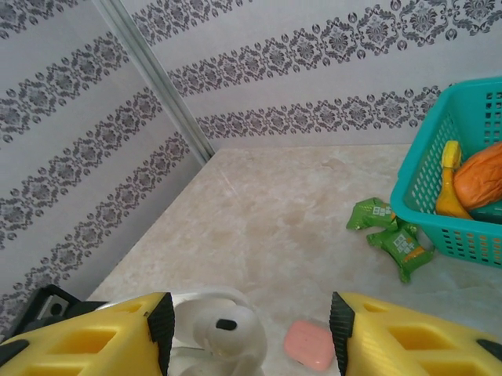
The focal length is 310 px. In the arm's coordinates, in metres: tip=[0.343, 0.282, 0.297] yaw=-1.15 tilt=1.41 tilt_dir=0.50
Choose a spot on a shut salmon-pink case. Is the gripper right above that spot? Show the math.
Shut salmon-pink case: at (310, 345)
Going straight down, the gripper lands: below the picture
Offset right in the picture ~ -0.051 m
Offset up in the picture ~ 0.121 m
Picture right, in the arm's axes = (cos(yaw), sin(yaw)) = (cos(-1.15), sin(-1.15)) = (0.408, -0.913)
Picture up, in the arm's axes = (-sin(yaw), cos(yaw)) = (0.913, 0.408)
Move = offset right * picture right + offset up * picture up = -0.051 * (0.408, -0.913) + 0.121 * (0.913, 0.408) = (0.090, 0.096) m
Target = tip + move = (0.343, 0.282) + (0.090, 0.096) = (0.433, 0.378) m
Length of the move = sqrt(0.090**2 + 0.096**2) = 0.132 m
Lined up (within 0.02 m)? 0.132 >= 0.02, so no
